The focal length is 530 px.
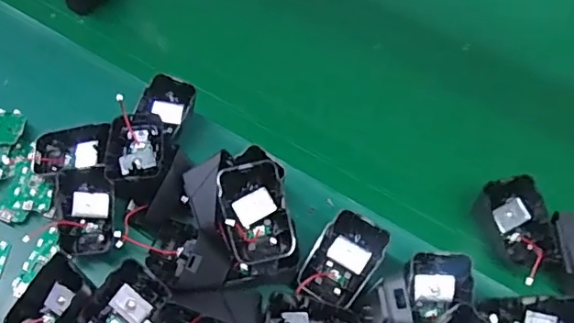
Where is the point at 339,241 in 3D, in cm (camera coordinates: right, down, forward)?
(3.8, 6.3, 41.1)

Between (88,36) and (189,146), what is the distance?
0.632ft

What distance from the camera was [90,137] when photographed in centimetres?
44.8

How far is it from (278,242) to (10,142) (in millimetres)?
265

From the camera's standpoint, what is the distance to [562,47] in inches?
27.16

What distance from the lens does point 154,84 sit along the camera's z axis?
47.1 centimetres

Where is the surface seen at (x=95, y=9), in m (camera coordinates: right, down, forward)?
(-0.222, -0.172, 0.599)

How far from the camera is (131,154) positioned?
42.0 cm

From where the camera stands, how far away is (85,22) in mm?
577

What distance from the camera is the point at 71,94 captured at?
49.7 centimetres

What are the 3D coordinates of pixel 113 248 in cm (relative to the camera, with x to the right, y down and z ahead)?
(-13.7, 6.8, 39.7)

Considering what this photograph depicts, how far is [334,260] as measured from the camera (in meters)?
0.407

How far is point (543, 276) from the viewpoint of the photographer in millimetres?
435

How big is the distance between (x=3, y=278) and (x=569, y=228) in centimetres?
44.7

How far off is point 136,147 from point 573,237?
35.2cm

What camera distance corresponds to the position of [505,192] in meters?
0.454

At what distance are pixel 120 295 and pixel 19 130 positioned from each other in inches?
7.80
